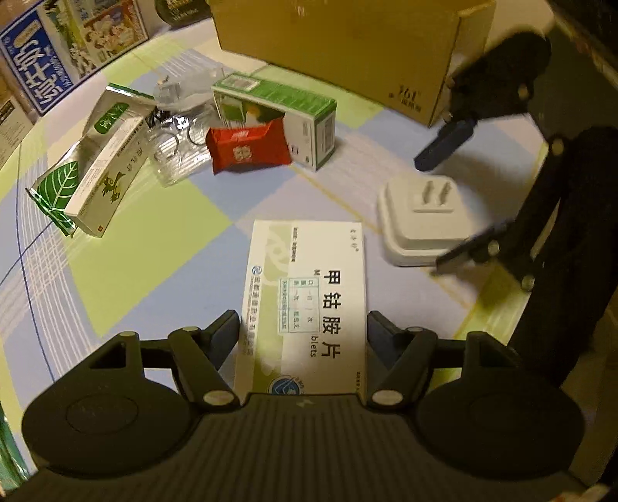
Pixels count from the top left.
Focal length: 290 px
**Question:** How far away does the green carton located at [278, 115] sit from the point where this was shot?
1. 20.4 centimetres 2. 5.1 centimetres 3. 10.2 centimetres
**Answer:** 1. 20.4 centimetres

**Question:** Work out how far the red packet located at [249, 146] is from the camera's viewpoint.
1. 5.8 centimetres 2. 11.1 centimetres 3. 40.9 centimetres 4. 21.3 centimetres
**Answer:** 4. 21.3 centimetres

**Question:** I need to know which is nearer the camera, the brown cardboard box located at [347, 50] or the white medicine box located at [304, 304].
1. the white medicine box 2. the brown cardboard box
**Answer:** 1. the white medicine box

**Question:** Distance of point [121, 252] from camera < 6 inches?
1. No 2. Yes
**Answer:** 1. No

